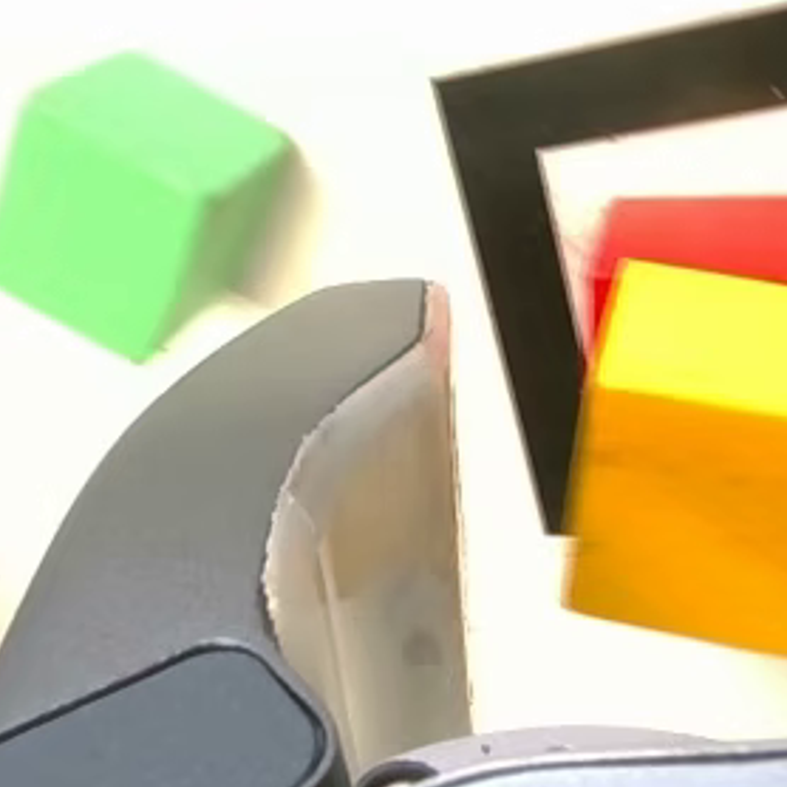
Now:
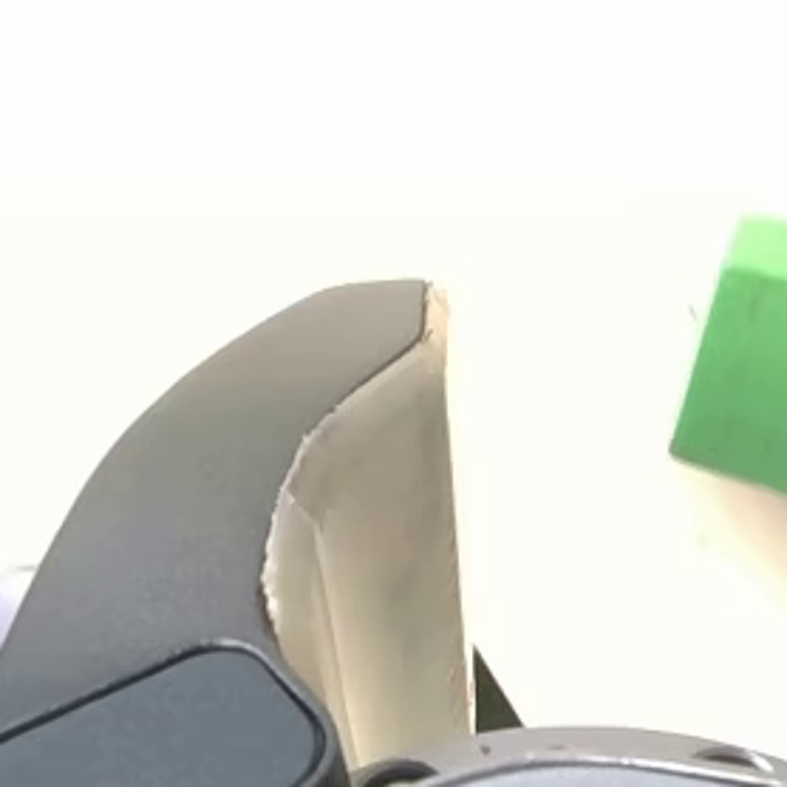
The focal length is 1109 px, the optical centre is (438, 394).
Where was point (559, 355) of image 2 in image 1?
out of view
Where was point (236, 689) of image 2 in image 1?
on the gripper
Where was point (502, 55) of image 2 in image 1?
out of view
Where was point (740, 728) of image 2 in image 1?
hidden
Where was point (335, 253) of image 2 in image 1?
out of view
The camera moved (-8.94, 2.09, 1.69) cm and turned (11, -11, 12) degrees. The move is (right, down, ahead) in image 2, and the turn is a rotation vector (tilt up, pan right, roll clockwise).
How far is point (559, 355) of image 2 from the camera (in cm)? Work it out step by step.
Match in image 1: out of view, so can't triangulate
Estimated depth ≈ 25.2 cm
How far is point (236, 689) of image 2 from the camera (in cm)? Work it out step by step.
Match in image 1: it moves with the camera, so can't triangulate
Estimated depth ≈ 7.0 cm
